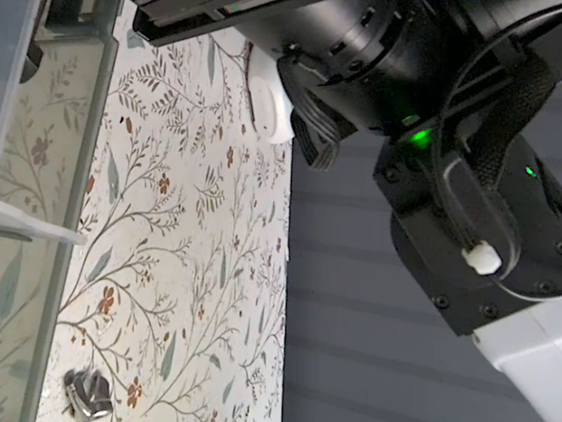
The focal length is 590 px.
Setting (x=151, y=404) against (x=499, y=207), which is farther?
(x=151, y=404)

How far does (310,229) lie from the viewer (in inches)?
30.33

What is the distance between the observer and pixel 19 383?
203 mm

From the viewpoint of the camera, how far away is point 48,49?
0.756 feet

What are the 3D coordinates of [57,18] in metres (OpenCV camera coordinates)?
(-0.094, -0.076, 0.230)

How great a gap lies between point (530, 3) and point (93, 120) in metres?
0.164

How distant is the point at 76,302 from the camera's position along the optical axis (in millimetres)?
308

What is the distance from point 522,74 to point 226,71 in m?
0.283

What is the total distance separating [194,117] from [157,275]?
113mm

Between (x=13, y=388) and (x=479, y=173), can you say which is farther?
(x=479, y=173)

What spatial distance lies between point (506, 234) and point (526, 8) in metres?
0.079

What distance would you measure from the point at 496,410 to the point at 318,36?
0.612 metres

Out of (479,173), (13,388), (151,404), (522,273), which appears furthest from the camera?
(151,404)

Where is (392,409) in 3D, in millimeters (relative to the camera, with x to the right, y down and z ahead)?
(113, 207, 774)

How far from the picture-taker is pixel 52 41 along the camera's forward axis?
230 millimetres

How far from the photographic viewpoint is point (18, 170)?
0.748 feet

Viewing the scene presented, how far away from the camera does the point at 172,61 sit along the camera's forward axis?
1.279 ft

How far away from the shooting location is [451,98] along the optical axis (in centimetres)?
25.4

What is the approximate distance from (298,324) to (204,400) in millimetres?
291

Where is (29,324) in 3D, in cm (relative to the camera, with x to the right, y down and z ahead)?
(-9.2, 3.9, 20.8)

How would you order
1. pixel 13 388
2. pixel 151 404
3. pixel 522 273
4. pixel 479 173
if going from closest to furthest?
pixel 13 388 < pixel 479 173 < pixel 522 273 < pixel 151 404

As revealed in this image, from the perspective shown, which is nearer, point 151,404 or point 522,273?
point 522,273

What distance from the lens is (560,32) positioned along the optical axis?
24.2 cm
